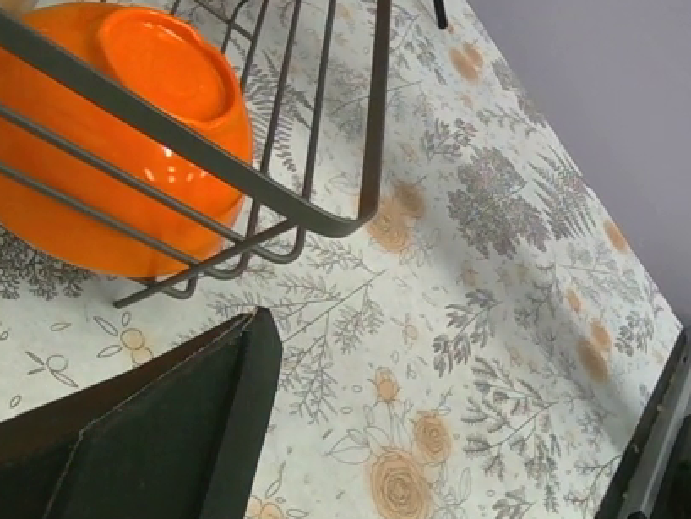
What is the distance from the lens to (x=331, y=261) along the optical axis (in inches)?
16.40

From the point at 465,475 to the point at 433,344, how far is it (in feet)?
0.263

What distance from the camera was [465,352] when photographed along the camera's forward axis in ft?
1.491

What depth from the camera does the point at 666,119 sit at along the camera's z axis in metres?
0.755

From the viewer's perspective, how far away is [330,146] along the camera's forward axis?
47.1cm

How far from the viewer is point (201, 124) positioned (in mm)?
277

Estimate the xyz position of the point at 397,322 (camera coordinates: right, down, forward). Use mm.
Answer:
(32, 36, 426)

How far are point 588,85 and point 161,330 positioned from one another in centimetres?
63.0

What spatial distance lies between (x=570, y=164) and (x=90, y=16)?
0.573 metres

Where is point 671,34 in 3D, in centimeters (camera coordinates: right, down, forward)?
(35.2, -24.4, 72.7)

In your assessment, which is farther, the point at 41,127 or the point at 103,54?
the point at 103,54

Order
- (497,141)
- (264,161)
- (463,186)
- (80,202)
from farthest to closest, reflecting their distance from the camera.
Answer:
1. (497,141)
2. (463,186)
3. (264,161)
4. (80,202)

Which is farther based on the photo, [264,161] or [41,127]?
[264,161]

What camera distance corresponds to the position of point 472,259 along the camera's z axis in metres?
0.517

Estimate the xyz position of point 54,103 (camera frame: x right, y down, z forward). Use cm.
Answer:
(-9.4, -5.2, 26.1)

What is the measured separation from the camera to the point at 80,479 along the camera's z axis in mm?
87

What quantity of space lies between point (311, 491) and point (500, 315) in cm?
22.1

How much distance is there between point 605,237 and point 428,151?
0.262 meters

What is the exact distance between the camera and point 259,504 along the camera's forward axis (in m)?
0.311

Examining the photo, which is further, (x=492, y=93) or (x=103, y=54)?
(x=492, y=93)

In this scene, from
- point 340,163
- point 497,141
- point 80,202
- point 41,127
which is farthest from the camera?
point 497,141

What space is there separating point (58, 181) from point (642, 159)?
683mm

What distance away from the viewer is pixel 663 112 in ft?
2.481
